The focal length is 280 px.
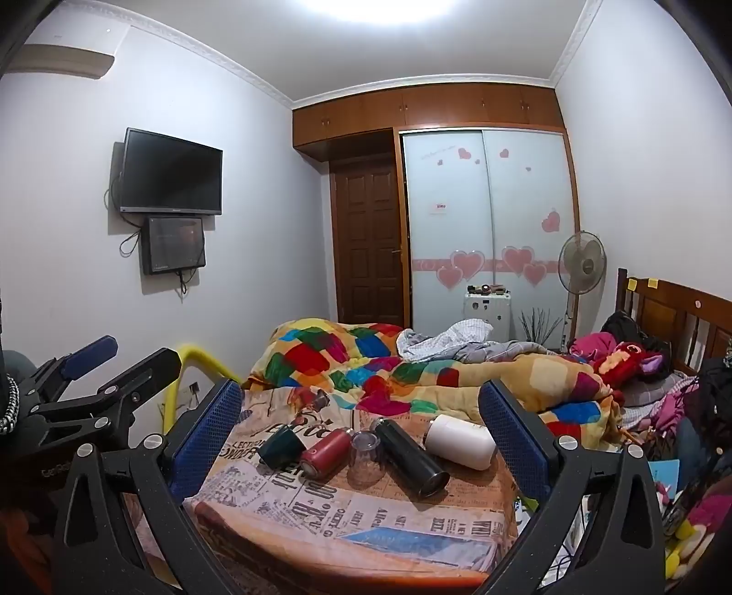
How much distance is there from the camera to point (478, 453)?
41.0 centimetres

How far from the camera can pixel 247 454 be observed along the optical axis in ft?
1.761

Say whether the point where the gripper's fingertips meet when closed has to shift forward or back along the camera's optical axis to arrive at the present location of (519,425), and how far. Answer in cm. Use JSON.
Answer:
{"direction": "back", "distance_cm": 4.6}

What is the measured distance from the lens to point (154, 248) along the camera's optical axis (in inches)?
43.96

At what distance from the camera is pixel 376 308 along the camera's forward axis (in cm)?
312.6

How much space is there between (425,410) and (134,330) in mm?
1339

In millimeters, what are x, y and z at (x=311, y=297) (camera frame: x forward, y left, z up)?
(2915, 467, 55)

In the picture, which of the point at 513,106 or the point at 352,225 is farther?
the point at 352,225

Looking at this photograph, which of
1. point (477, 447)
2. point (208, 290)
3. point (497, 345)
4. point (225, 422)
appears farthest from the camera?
point (208, 290)

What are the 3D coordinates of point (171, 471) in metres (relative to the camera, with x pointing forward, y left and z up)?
(0.065, 0.060, -0.054)

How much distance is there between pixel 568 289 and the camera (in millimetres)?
1518

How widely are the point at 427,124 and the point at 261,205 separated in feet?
5.057

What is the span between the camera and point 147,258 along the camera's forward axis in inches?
43.33

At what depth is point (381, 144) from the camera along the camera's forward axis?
2484 millimetres

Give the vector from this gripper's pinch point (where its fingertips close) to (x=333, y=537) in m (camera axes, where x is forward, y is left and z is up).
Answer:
(0.199, 0.037, -0.329)

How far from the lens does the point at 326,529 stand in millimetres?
344

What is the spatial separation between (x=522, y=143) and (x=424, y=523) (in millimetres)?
2542

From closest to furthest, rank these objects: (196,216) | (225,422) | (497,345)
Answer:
(225,422) → (497,345) → (196,216)

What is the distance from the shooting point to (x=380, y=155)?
9.119 ft

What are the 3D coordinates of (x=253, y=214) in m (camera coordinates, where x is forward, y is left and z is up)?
(1.972, 0.784, 0.666)

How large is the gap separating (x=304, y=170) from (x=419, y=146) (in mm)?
1212

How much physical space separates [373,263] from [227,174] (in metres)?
1.812

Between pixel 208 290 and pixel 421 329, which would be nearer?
pixel 208 290

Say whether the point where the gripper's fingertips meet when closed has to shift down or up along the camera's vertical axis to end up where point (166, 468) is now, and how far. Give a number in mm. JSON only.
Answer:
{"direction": "down", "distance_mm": 18}

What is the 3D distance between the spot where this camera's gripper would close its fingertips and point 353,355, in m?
1.106

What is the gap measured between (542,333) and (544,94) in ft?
6.994

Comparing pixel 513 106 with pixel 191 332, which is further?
pixel 513 106
